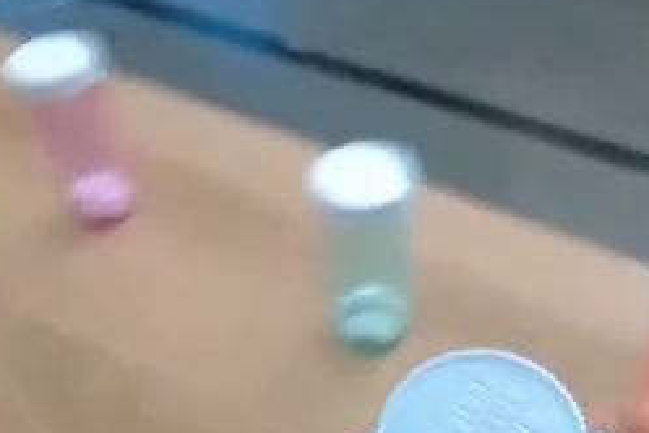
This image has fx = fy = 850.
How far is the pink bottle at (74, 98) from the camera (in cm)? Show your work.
Actual size ≈ 6.4 cm
Endpoints: (41, 35), (131, 206)
Apparent size = √((131 - 41)² + (206 - 35)²) = 193 px
Depth = focal length · actual size / apparent size = 850 · 6.4 / 193 = 28.2 cm
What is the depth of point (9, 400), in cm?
25.0
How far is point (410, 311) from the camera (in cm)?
27.1
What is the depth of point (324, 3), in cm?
232.5
